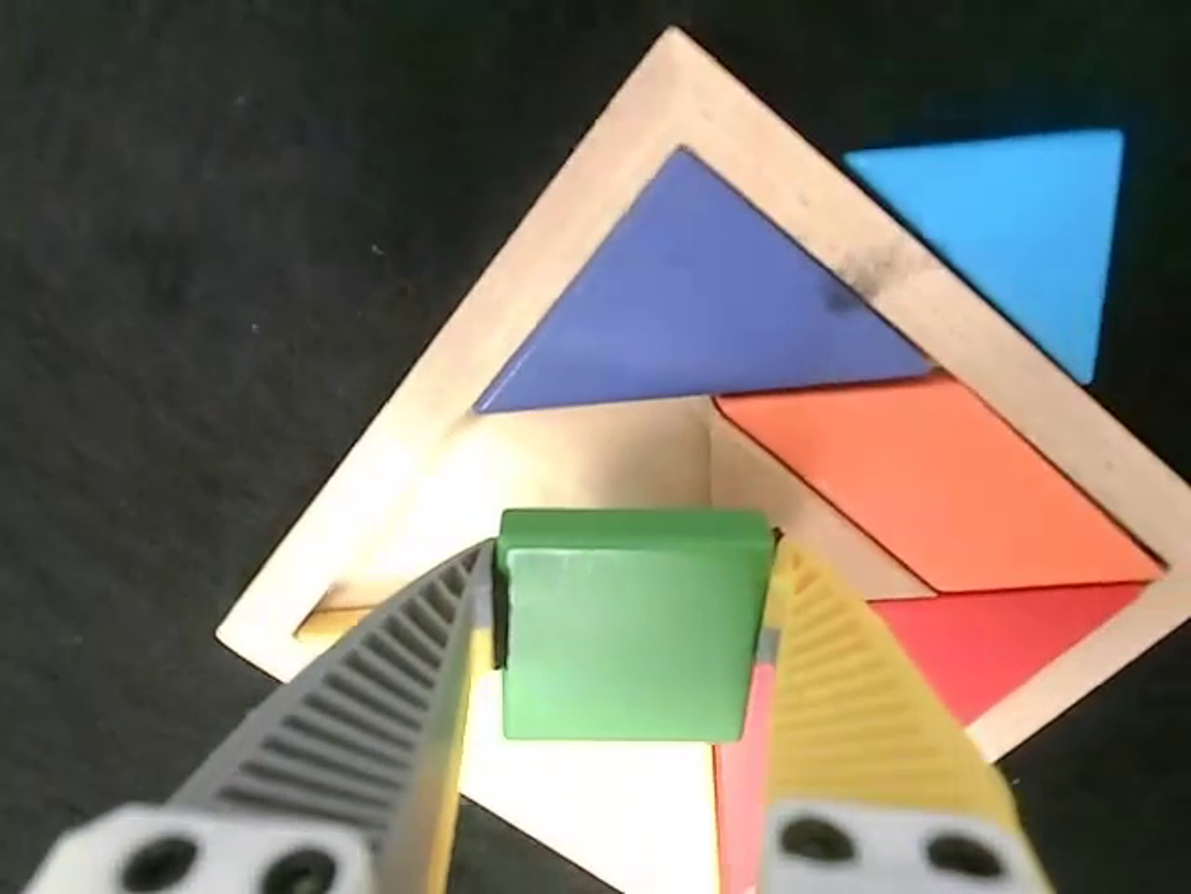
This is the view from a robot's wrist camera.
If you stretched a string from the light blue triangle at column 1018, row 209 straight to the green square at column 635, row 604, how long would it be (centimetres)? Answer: 7 centimetres or so.
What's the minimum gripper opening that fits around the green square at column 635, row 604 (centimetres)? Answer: About 3 centimetres, judging by the image.
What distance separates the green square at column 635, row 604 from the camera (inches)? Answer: Somewhere near 4 inches.
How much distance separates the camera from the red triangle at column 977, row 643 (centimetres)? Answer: About 14 centimetres from the camera.
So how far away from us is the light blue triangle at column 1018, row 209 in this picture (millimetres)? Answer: Looks like 115 millimetres.
